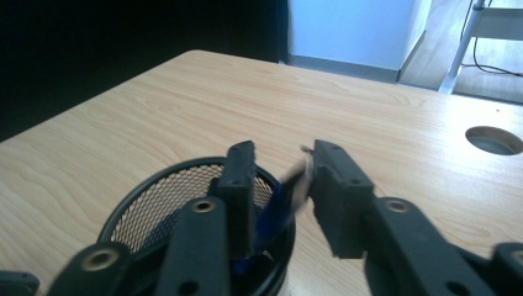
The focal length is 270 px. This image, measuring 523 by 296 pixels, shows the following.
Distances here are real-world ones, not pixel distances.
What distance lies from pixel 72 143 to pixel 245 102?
24.2 cm

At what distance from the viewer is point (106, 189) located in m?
0.29

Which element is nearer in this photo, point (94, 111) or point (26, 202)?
point (26, 202)

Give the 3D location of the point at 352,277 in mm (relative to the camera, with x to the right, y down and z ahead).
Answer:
(65, 92, 191)

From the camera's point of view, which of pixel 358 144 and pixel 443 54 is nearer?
pixel 358 144

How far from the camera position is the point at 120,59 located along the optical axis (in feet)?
3.63

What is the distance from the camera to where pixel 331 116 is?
0.35 meters

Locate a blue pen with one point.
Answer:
[280, 206]

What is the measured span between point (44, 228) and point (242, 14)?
1443 mm

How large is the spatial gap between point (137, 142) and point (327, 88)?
11.03 inches

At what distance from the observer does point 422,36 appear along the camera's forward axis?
2.04 metres

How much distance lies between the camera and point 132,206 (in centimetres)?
13.9

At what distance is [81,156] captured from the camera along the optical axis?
0.34 m

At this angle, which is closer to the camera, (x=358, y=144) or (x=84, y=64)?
(x=358, y=144)

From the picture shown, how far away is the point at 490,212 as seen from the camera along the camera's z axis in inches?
8.61

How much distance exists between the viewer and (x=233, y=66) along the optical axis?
510 mm

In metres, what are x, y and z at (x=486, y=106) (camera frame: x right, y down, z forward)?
(0.281, -0.051, 0.331)

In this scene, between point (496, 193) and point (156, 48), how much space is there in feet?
4.27
